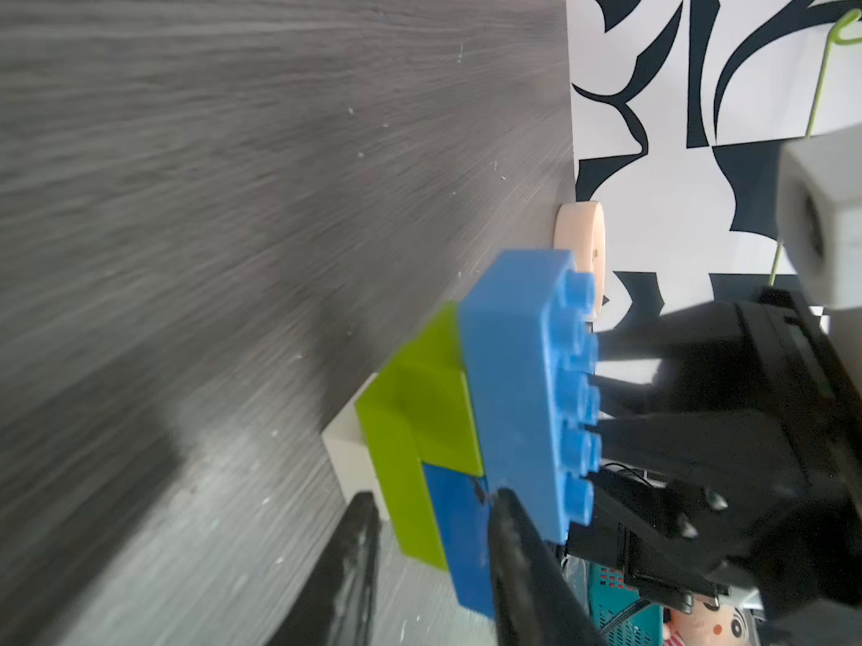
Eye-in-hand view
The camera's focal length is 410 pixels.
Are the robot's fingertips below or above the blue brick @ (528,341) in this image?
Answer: below
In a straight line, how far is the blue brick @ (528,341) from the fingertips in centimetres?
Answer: 4.5 cm
